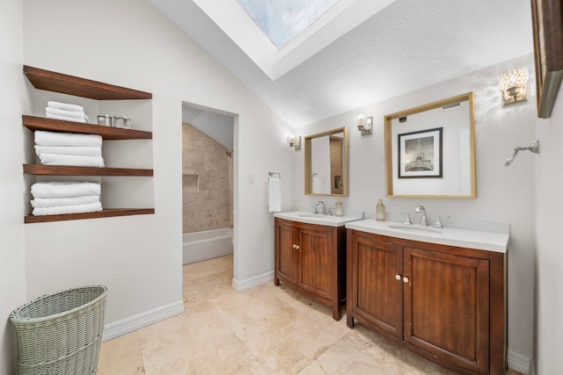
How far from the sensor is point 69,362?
3.88 ft

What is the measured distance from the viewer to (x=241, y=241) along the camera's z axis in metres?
2.45

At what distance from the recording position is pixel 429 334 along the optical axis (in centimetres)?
134

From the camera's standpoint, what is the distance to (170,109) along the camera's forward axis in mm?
1958

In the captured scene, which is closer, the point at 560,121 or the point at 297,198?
the point at 560,121

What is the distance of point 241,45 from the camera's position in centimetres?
201

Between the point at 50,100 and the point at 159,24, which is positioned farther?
the point at 159,24

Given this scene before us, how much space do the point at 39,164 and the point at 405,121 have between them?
273cm

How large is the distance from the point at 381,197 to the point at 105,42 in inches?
102

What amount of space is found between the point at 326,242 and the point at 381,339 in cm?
79

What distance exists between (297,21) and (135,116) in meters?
1.63

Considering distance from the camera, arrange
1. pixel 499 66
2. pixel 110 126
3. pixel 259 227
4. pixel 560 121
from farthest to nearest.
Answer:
pixel 259 227
pixel 110 126
pixel 499 66
pixel 560 121

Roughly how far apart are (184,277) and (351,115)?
273cm

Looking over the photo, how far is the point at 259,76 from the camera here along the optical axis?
2.29 meters

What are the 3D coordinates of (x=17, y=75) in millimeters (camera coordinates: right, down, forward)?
(-1571, -664, 1314)

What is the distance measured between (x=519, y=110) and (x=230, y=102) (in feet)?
7.44

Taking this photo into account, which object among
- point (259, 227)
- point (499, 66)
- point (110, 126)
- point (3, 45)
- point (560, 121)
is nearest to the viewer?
point (560, 121)

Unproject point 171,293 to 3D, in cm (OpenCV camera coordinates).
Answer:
(-98, 95, 198)

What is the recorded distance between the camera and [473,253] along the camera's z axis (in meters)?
1.20

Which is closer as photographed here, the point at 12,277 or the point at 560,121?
the point at 560,121

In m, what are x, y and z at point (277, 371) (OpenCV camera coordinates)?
(-0.02, 1.14, 1.37)

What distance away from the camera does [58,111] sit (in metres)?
1.48

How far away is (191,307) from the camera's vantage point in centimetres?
209
